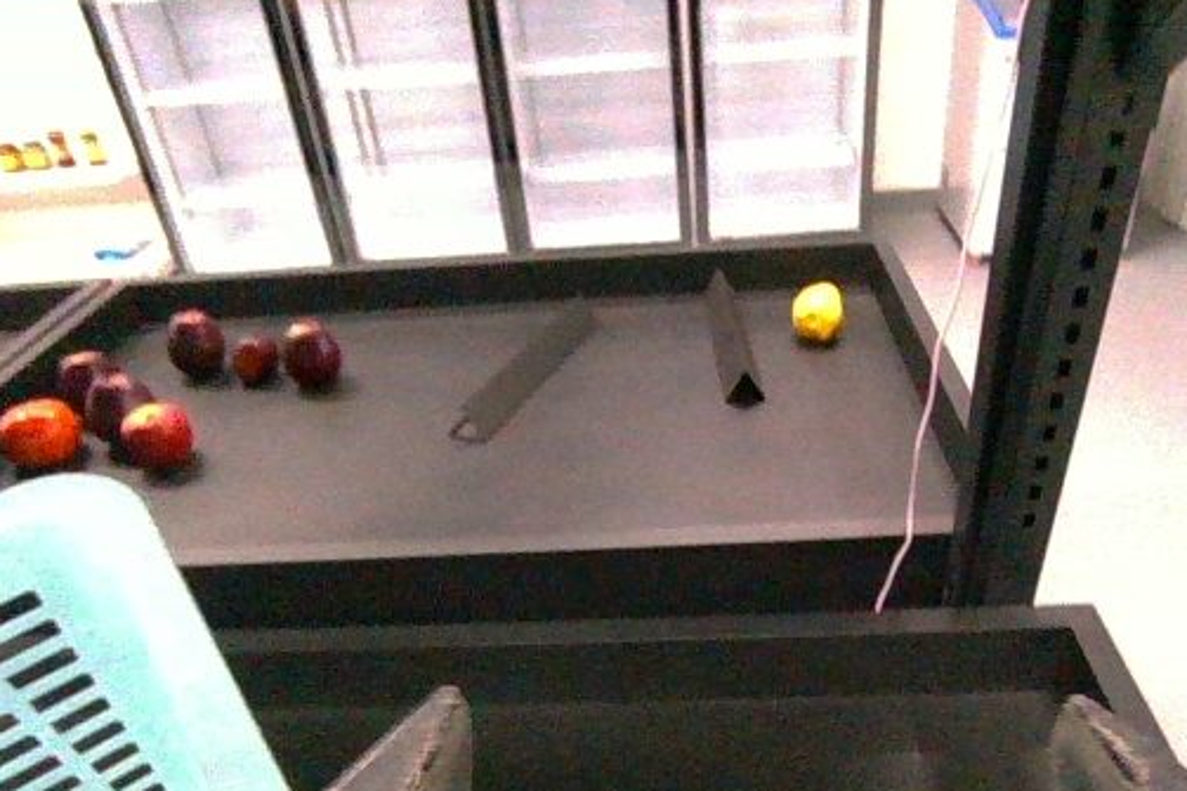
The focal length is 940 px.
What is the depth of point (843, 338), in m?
1.26
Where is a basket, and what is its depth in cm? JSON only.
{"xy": [53, 744], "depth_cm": 36.0}
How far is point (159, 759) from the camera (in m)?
0.39
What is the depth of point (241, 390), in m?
1.23
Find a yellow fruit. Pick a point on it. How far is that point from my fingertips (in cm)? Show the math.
Where the fingertips would meet: pixel (751, 728), depth ≈ 10.0 cm
Yellow fruit: pixel (817, 308), depth ≈ 124.1 cm
Forward = object depth − fingertip depth = 124.1 − 10.0 = 114.1 cm
Right of the fingertips ≈ 17.6 cm
Down from the fingertips ≈ -29.8 cm
Distance = √(forward² + right² + down²) = √(114.1² + 17.6² + (-29.8)²) = 119.2 cm
